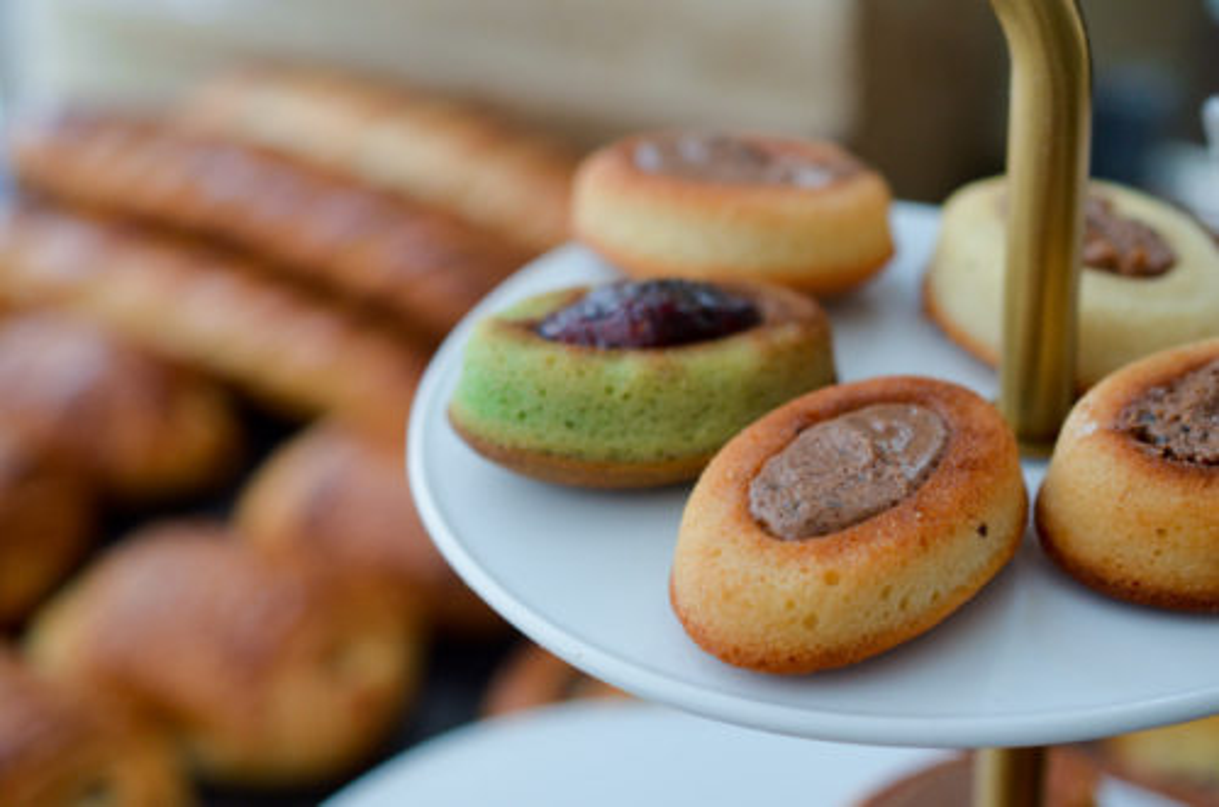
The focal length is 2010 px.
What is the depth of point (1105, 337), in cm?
31.3
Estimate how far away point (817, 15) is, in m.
0.671
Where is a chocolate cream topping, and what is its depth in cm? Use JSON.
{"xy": [737, 162], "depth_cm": 36.3}
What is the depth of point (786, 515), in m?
0.279
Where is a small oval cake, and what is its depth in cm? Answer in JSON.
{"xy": [635, 379], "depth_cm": 30.4}
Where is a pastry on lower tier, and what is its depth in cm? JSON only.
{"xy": [235, 652], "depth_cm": 55.3}
